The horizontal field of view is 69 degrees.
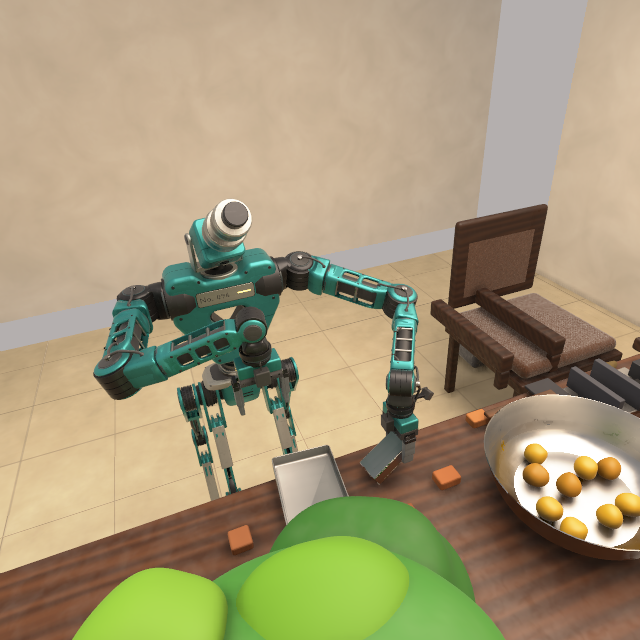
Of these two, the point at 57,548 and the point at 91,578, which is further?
the point at 57,548

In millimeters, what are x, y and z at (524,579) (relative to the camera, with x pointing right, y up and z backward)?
(421, -534, -958)

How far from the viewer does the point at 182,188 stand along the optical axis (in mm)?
3571

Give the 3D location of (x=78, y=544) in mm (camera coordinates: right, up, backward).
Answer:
(-993, -923, -1913)

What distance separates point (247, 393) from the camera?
1.487 metres

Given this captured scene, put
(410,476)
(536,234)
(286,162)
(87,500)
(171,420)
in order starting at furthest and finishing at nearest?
(286,162) > (171,420) > (536,234) > (87,500) > (410,476)

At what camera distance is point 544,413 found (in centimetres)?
124.3

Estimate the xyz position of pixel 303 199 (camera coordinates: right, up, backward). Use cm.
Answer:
(-14.1, 102.7, -396.5)

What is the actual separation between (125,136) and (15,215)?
94.7 cm

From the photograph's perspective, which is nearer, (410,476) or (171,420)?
(410,476)

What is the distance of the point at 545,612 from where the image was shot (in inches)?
35.51

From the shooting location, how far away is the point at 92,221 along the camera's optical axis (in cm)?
345.3

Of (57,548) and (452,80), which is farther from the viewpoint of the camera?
(452,80)

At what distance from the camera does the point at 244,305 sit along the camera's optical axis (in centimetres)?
129.9

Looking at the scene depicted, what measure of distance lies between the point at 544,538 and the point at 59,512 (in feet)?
6.471

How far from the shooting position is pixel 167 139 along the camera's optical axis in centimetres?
337.6

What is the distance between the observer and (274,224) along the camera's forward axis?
3.977 metres

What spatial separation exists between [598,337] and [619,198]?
4.407ft

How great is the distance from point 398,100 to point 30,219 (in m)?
2.975

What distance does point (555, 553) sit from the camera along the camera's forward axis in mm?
1000

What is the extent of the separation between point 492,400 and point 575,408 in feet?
4.280

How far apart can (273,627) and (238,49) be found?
355.5cm

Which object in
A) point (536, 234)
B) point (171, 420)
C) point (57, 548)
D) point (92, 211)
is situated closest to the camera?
point (57, 548)
